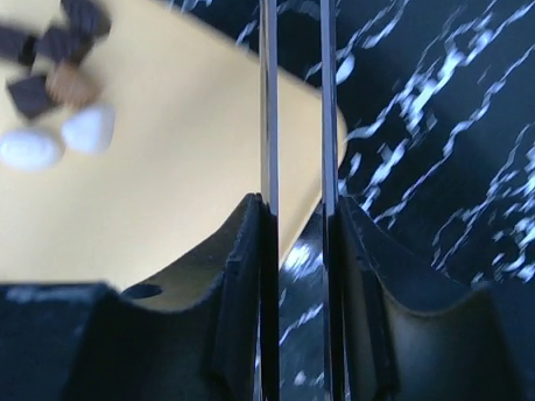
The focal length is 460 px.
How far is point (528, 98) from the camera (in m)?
0.332
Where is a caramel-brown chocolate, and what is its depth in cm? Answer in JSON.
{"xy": [69, 88], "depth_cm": 28.3}
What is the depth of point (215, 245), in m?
0.100
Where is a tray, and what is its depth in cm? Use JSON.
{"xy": [112, 216], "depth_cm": 30.0}
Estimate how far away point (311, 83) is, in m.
0.319
